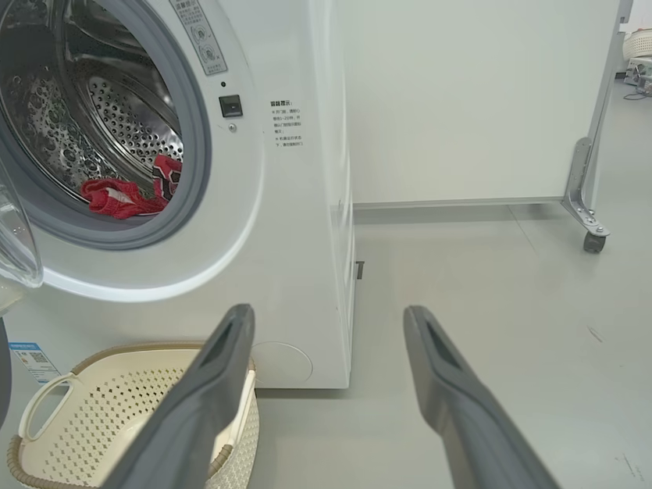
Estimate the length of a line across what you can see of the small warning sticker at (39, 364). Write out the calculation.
True size ≈ 8.6 cm
Edge pixels: (20, 342), (51, 379)
Apparent size = √((51 - 20)² + (379 - 342)²) = 48 px
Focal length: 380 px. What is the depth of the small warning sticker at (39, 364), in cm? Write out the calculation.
Distance from the camera = focal length · true size / apparent size = 380 · 8.6 / 48 = 68.1 cm
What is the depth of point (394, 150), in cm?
97.3
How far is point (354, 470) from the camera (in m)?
0.536
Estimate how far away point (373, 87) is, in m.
0.892
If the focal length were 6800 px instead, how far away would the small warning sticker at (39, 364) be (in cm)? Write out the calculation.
Distance from the camera = focal length · true size / apparent size = 6800 · 8.6 / 48 = 1218.3 cm
